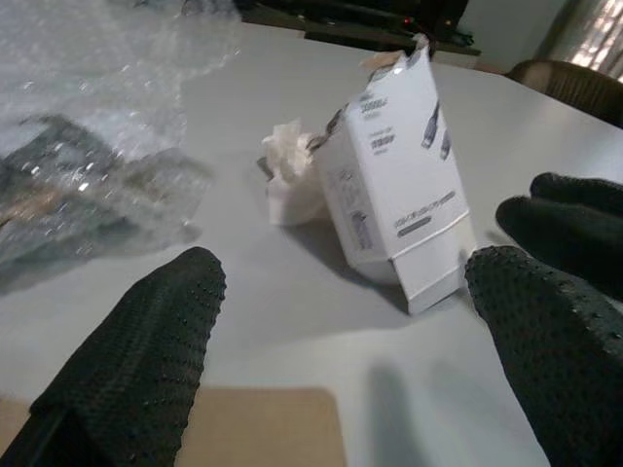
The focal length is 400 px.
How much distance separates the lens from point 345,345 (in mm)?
159

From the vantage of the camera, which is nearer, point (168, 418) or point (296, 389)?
point (168, 418)

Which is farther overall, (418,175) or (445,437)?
(418,175)

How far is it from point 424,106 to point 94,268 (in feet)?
0.526

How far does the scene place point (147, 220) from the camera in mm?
166

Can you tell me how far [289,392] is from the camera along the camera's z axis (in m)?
0.131

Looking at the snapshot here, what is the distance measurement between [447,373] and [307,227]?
100 millimetres

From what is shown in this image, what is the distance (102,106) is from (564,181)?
9.51 inches

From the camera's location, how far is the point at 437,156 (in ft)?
0.627

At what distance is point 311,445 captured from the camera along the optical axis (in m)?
0.118

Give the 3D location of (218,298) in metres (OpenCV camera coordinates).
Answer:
(-0.023, 0.016, 0.098)

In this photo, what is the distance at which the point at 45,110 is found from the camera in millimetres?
151

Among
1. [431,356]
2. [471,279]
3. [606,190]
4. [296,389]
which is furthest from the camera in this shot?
[606,190]

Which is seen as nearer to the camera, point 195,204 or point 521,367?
point 521,367

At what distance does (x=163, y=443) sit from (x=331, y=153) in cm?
12.9

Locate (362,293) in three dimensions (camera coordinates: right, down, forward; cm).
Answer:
(2.3, 2.8, 18.6)

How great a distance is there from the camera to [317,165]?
0.175m

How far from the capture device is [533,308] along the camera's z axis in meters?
0.074

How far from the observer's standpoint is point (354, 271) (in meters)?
0.197

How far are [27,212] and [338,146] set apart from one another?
0.384ft

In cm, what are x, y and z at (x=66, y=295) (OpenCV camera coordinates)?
(-9.1, 2.3, 14.7)

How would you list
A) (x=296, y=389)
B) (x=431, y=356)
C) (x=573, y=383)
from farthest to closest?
(x=431, y=356) > (x=296, y=389) > (x=573, y=383)

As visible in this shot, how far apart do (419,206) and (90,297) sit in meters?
0.141
